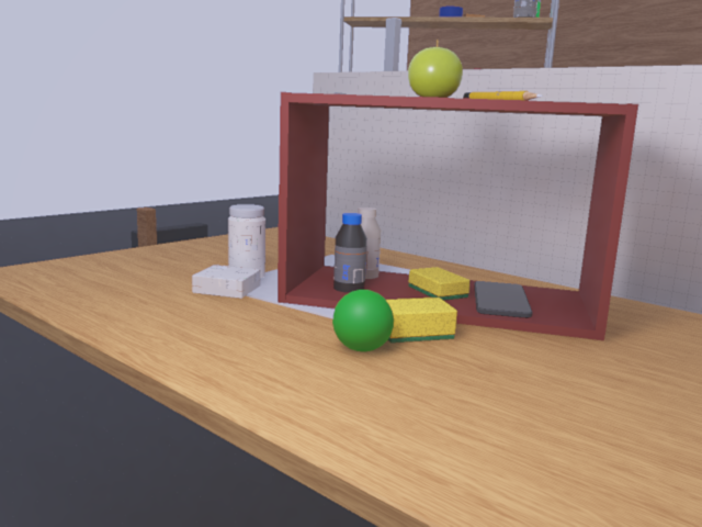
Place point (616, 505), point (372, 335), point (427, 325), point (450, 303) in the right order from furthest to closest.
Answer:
point (450, 303), point (427, 325), point (372, 335), point (616, 505)

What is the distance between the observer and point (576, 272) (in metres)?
1.183

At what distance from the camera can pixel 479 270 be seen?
116.7 centimetres

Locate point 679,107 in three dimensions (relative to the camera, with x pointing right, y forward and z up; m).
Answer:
(0.555, 1.026, 0.264)

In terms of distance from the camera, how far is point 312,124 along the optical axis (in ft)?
3.096

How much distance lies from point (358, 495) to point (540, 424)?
8.08 inches

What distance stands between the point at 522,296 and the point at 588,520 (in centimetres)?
50.3

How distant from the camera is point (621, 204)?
0.759 m

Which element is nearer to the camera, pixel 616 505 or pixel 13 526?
pixel 616 505

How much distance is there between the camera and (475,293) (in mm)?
926

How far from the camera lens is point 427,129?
4.433 ft

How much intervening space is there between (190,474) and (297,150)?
98.7cm

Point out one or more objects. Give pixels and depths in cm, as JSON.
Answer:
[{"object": "marker", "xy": [501, 94], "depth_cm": 82.5}, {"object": "sponge", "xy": [422, 320], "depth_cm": 76.3}, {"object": "jar", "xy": [247, 237], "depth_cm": 98.4}, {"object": "box", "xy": [226, 281], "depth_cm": 91.7}]

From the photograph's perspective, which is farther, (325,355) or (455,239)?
(455,239)

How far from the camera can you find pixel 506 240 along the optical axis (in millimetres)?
1269

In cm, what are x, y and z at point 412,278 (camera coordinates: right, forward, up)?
(9.8, 96.0, -2.3)

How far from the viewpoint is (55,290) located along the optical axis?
92.8 cm

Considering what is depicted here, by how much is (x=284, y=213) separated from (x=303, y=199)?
74 mm
